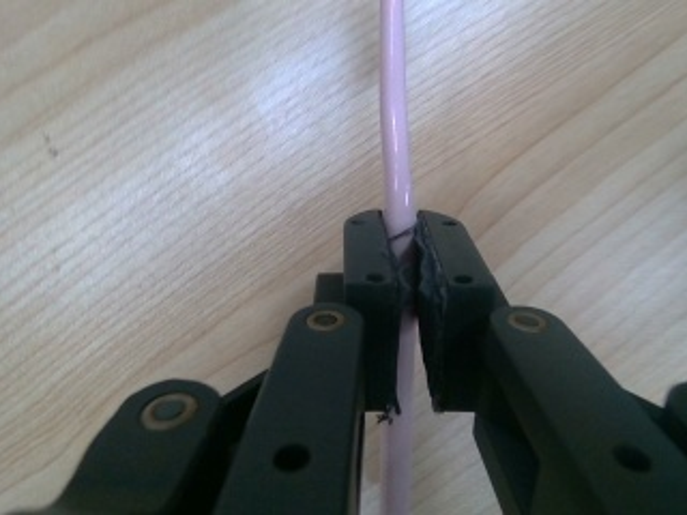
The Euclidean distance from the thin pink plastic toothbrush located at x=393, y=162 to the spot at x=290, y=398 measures 7cm.
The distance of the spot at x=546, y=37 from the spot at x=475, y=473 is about 14cm.
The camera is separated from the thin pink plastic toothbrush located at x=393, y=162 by 11cm.
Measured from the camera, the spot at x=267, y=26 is 14cm away.
